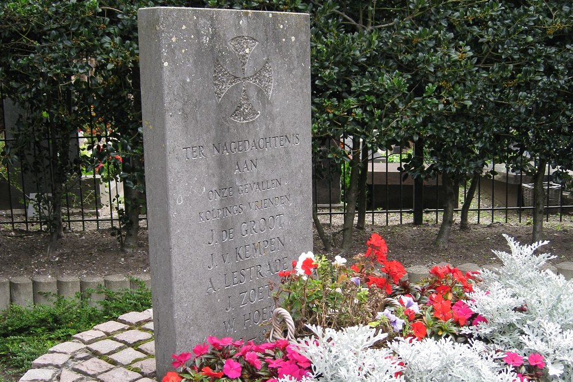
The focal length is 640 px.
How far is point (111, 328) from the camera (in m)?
4.29
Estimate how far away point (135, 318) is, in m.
4.44
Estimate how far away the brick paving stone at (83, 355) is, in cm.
384.8
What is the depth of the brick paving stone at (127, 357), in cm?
381.8
